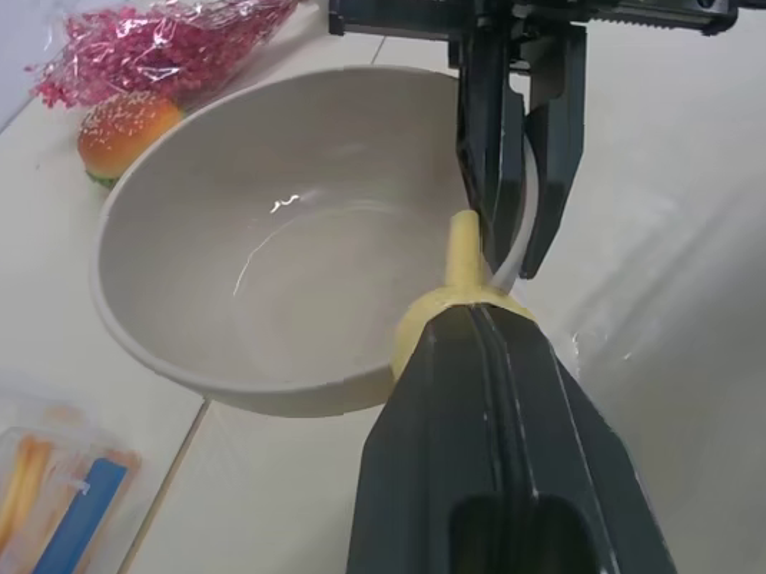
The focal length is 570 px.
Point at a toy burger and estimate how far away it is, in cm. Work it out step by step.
Position in the image: (128, 129)
Edges: (83, 164), (158, 94)
Apparent span = √((158 − 83)² + (164 − 94)²) = 103 px
Real span ≈ 8.3 cm
Distance from the camera = focal length × real span ÷ apparent span = 570 × 8.3 ÷ 103 = 45.9 cm
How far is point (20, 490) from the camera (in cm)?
34.1
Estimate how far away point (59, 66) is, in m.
0.559
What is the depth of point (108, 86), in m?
0.535
